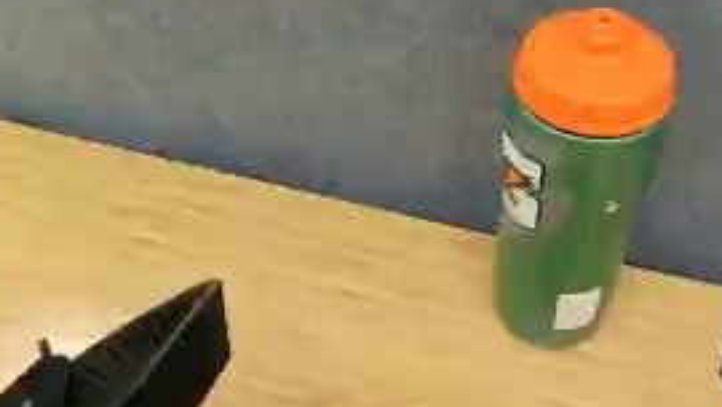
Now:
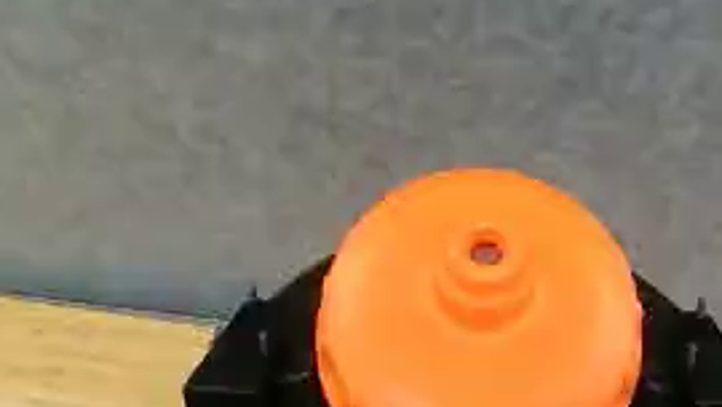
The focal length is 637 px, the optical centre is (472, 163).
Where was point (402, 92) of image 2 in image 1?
out of view
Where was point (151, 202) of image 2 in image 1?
[285, 42]
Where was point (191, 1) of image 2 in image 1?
out of view
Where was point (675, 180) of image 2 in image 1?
out of view
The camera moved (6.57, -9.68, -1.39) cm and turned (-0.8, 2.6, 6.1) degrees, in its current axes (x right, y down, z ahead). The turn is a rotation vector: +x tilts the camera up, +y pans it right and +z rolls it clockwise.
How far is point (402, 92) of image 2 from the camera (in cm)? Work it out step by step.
In image 1: out of view, so can't triangulate
Depth by eye ≈ 32.1 cm
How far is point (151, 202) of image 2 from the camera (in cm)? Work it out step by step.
In image 1: (285, 42)
Lens distortion: small
With the camera's turn undone = (285, 42) rotated by (0.8, -2.6, -6.1) degrees = (240, 53)
Shift in y = 53 - 202 = -149 px
Pixels from centre = 53 - 163 = -110 px
Depth = (focal length * move down - pixels from centre * move ahead) / shift = (637 * (-9.68) - (-110) * (-1.39)) / (-149) = (-6166.16 - 152.9) / (-149) = -6319.06 / (-149) = 42.4 cm
